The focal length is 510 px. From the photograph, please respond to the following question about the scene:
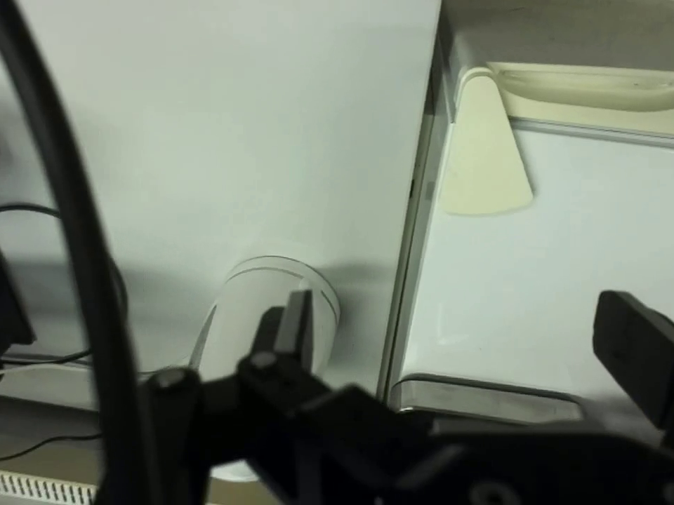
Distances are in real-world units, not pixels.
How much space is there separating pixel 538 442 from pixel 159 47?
0.554 meters

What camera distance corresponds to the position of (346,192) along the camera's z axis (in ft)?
1.958

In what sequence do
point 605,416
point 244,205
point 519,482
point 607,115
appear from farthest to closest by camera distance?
point 244,205 → point 605,416 → point 607,115 → point 519,482

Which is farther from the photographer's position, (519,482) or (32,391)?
(32,391)

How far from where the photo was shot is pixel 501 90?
14.19 inches

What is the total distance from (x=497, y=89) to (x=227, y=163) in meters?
0.345

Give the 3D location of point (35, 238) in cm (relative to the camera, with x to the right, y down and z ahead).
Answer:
(-42.5, -2.0, 74.7)

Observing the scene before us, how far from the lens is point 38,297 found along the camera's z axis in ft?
2.666

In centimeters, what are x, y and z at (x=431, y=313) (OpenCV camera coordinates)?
(9.2, 5.9, 49.6)

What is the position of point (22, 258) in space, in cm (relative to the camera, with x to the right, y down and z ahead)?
(-45.7, 0.9, 77.2)

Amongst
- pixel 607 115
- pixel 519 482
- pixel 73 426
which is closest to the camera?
pixel 519 482

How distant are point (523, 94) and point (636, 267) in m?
0.179

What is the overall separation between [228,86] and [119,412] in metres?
0.514

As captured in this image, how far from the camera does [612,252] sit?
0.417 m

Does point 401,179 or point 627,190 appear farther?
point 401,179

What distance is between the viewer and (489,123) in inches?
14.53

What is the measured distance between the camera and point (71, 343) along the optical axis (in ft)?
2.826

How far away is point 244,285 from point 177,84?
253mm

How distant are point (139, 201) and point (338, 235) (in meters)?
0.255

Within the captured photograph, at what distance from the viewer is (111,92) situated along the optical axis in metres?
0.578

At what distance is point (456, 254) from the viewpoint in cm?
44.8

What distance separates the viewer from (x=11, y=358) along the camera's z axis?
3.092 feet

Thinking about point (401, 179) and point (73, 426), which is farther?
point (73, 426)
